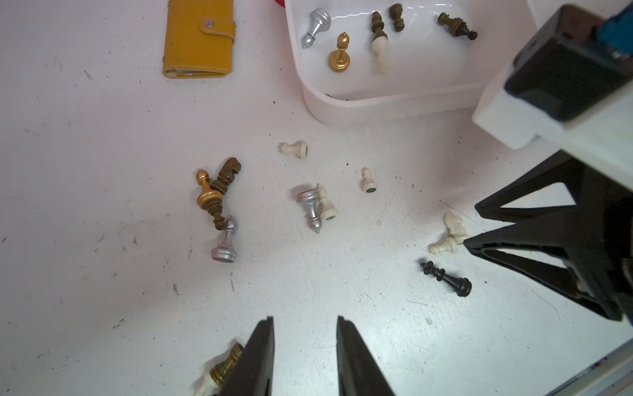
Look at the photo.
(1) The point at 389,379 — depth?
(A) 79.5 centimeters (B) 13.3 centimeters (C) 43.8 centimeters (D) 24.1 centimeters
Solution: D
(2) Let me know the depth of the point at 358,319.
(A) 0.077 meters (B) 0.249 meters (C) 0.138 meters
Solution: B
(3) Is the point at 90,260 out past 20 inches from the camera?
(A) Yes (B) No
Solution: B
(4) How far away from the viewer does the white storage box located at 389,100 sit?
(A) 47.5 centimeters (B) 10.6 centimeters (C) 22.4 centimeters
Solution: C
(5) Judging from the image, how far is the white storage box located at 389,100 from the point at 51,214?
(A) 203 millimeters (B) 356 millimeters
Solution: B
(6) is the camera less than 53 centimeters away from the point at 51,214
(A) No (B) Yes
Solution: B
